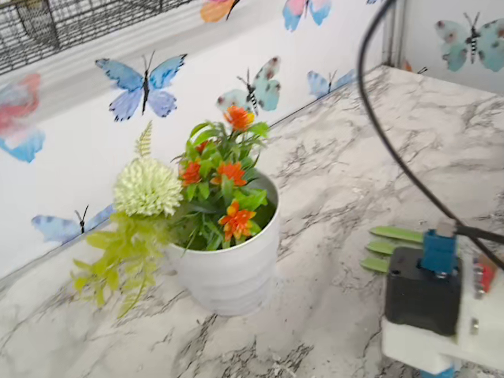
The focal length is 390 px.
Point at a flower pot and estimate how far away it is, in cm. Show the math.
Pixel: (227, 276)
Edge pixels: (192, 295), (281, 224)
Size in the image = √((281 − 192)² + (295 − 224)²) = 114 px
Physical size ≈ 11.2 cm
Distance = focal length × physical size ÷ size in the image = 390 × 11.2 ÷ 114 = 38.3 cm
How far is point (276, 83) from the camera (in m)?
0.710
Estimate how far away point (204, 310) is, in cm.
43.0
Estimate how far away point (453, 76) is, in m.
0.767
